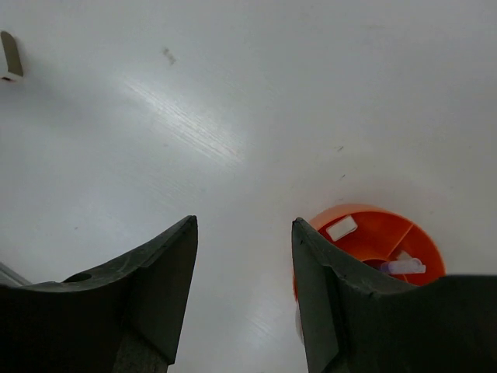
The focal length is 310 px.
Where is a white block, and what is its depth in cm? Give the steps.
Position in the image: (341, 227)
Endpoints: (330, 235), (354, 221)
Size in pixels = sqrt((354 - 330)^2 + (235 - 221)^2) = 28 px
True size ≈ 2.9 cm
Depth = focal length * true size / size in pixels = 310 * 2.9 / 28 = 32.1 cm
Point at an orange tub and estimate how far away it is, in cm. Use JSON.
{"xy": [384, 234], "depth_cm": 32.7}
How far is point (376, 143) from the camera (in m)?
0.390
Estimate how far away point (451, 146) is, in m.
0.382
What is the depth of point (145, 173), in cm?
42.0
